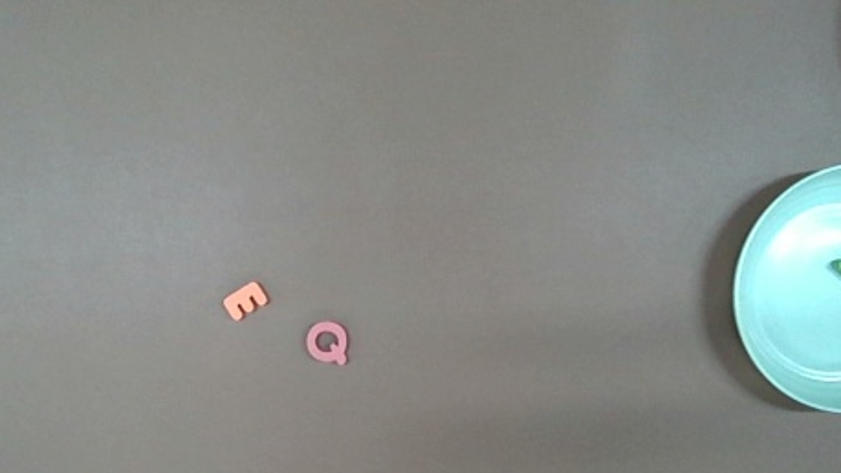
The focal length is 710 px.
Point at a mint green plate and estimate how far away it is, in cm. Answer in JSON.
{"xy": [819, 340], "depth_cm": 58.0}
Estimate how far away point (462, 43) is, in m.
0.564
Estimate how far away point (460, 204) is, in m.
0.575
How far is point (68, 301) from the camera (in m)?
0.581
